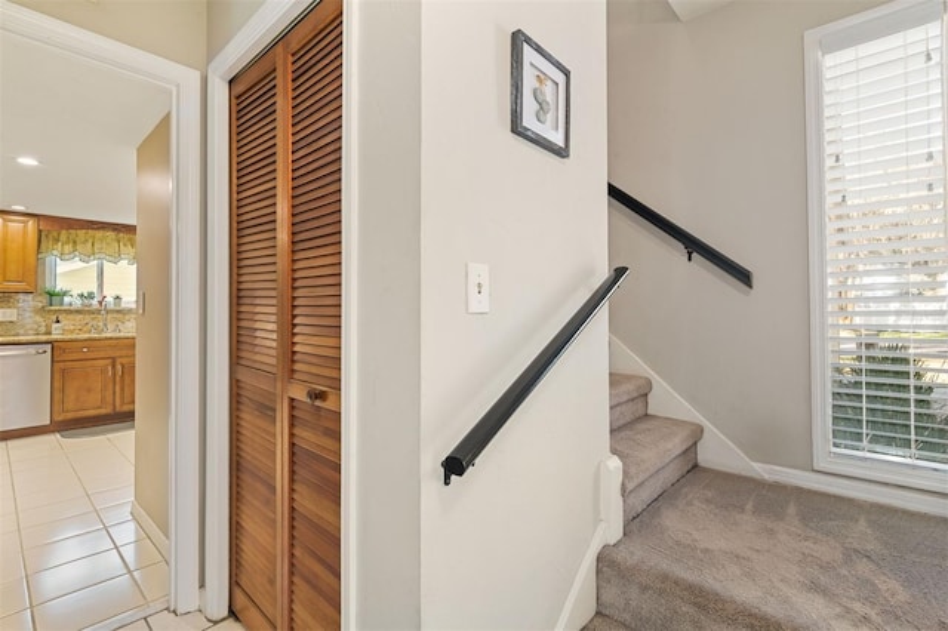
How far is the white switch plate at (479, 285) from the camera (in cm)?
98.3
